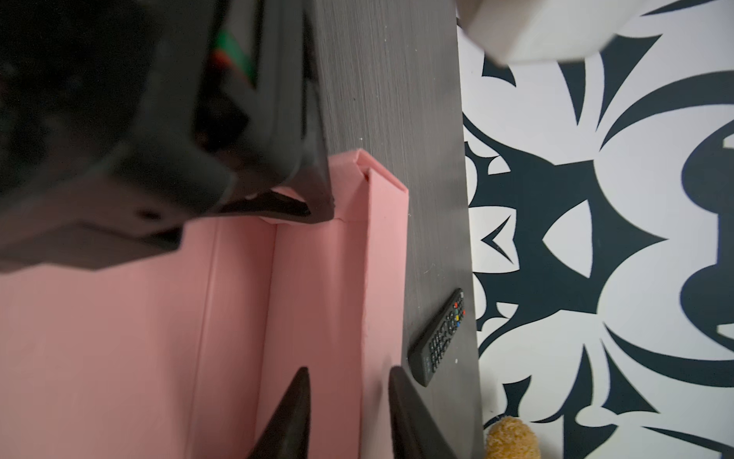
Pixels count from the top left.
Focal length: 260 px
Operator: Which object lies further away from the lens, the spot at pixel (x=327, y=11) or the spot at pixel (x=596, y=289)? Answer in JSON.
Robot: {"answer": "spot at pixel (x=596, y=289)"}
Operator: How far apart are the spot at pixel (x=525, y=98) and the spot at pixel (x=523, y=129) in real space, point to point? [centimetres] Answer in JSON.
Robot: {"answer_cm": 4.8}
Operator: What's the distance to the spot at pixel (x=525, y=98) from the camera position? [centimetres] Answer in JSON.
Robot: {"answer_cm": 45.9}
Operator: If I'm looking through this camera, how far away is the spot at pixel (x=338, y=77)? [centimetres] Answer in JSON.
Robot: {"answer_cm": 23.6}
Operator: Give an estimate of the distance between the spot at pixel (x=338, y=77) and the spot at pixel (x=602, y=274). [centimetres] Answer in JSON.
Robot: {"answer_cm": 48.9}
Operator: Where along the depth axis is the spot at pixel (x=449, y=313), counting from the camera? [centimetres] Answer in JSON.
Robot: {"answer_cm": 38.1}
